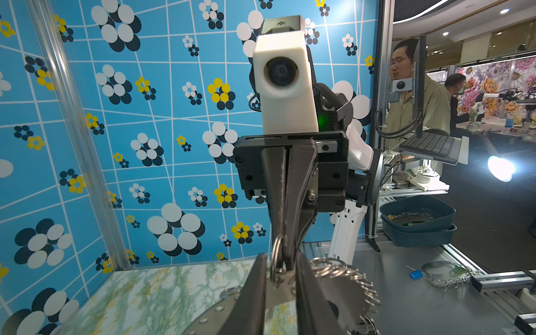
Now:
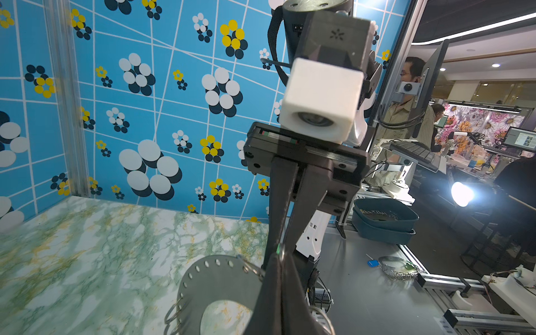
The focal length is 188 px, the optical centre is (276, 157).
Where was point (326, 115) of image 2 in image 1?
moved
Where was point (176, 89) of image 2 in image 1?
[182, 152]
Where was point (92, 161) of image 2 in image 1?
[126, 235]
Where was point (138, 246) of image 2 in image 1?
[177, 311]
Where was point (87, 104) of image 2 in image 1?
[112, 187]
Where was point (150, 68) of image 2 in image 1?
[156, 141]
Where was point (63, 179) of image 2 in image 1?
[105, 258]
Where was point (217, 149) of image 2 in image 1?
[230, 195]
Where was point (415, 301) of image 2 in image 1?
[475, 312]
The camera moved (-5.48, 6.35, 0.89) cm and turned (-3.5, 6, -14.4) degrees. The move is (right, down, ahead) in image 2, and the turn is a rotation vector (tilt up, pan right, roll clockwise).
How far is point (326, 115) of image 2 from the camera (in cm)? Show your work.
Same point in image 1: it moved, so can't triangulate
Depth by eye ≈ 7.4 cm
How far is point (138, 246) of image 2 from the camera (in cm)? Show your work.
Same point in image 1: (177, 311)
Lens distortion: small, but non-square pixels can throw off triangulation
Depth by eye ≈ 53.7 cm
